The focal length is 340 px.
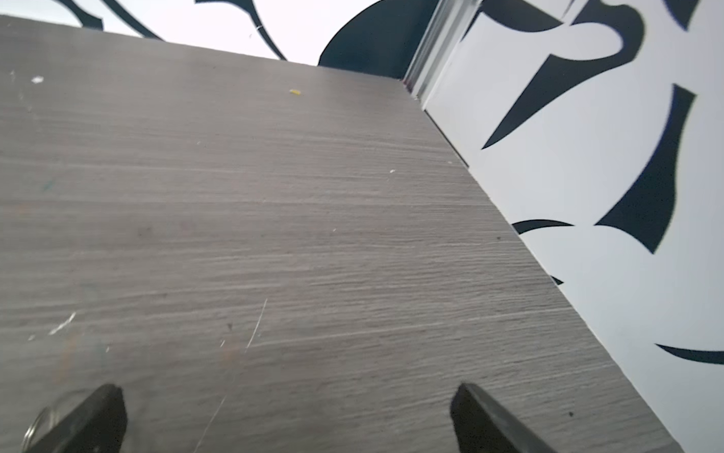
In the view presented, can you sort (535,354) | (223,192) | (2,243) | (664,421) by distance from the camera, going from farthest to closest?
(664,421), (535,354), (223,192), (2,243)

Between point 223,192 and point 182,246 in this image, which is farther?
point 223,192

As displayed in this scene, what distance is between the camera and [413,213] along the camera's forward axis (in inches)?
11.78

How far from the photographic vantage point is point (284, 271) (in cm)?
21.0

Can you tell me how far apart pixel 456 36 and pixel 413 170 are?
0.241 m

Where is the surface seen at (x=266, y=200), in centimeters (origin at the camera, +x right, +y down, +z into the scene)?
(-7.1, -1.7, 24.2)

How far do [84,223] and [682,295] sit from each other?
0.413 metres

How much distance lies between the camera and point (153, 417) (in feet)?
0.444

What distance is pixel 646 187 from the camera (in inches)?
12.65

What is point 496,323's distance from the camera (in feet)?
0.836

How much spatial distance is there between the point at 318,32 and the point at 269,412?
0.419 meters

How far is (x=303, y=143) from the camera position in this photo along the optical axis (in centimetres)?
30.6

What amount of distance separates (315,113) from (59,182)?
0.757ft

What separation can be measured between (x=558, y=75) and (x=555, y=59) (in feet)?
0.052

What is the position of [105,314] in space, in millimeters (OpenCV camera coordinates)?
(-126, 41, 149)

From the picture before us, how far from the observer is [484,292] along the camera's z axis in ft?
0.888

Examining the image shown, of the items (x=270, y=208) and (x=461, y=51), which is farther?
(x=461, y=51)

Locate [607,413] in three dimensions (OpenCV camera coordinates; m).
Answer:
(0.140, 0.102, 0.244)

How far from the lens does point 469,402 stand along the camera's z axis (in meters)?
0.091

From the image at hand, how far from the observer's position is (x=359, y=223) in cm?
26.5

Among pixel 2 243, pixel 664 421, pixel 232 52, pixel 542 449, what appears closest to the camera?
pixel 542 449

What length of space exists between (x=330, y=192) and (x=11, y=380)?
214 mm

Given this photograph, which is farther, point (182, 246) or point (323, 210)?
point (323, 210)
